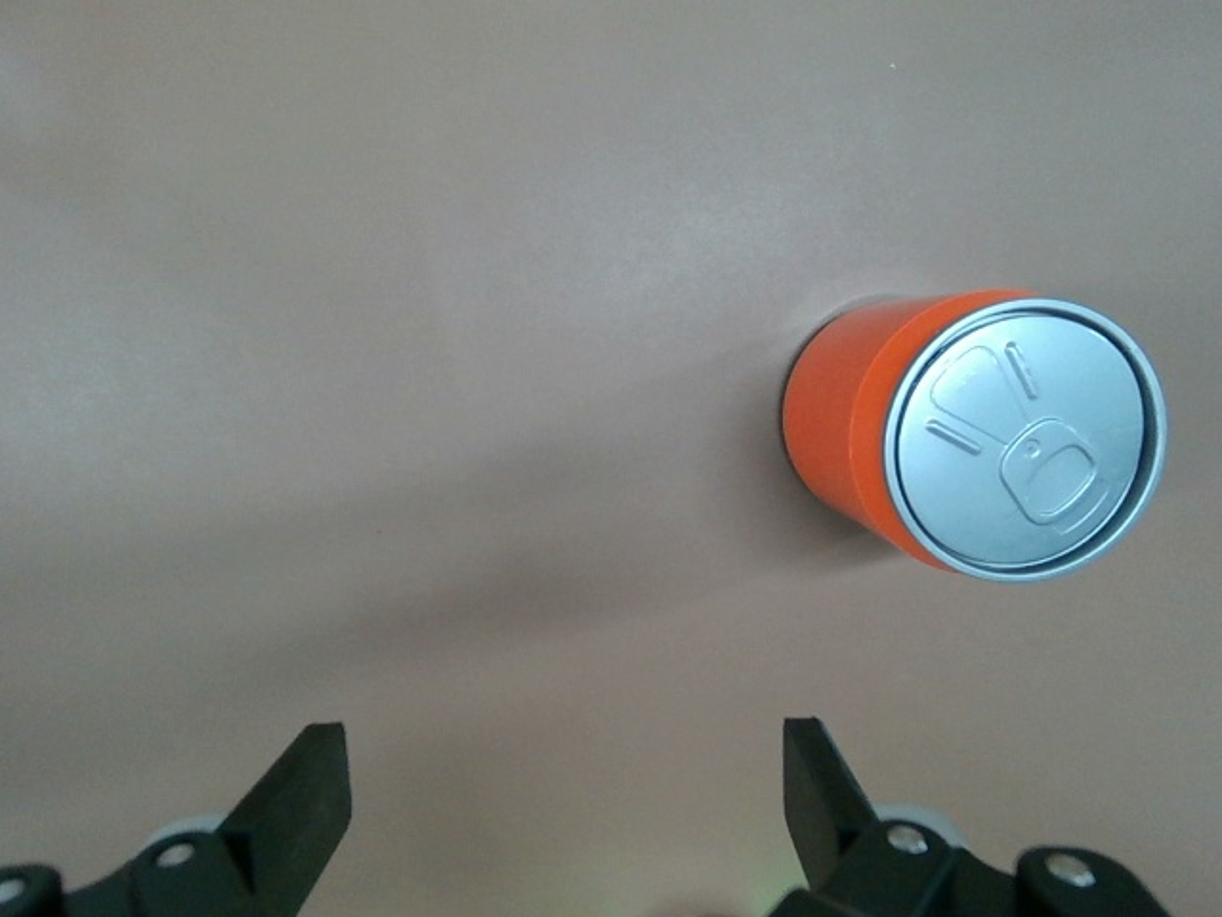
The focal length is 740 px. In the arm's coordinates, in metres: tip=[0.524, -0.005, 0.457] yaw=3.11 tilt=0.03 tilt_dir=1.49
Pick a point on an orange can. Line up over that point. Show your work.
Orange can: at (965, 432)
Where the gripper would land: (598, 450)
Error right in the image ≈ 0.216 m
Error up in the image ≈ 0.034 m
Image right, in the arm's axes = (cos(yaw), sin(yaw)) = (cos(3.11), sin(3.11)) = (-1.000, 0.032)
Image up, in the arm's axes = (-sin(yaw), cos(yaw)) = (-0.032, -1.000)
Move = error right * image right + error up * image up = 0.216 * (-1.000, 0.032) + 0.034 * (-0.032, -1.000) = (-0.217, -0.027) m
Goal = tip + move = (0.524, -0.005) + (-0.217, -0.027) = (0.307, -0.032) m
Distance to move = sqrt((-0.217)^2 + (-0.027)^2) = 0.219 m
Already lined up (within 0.02 m)? 0.219 >= 0.02, so no
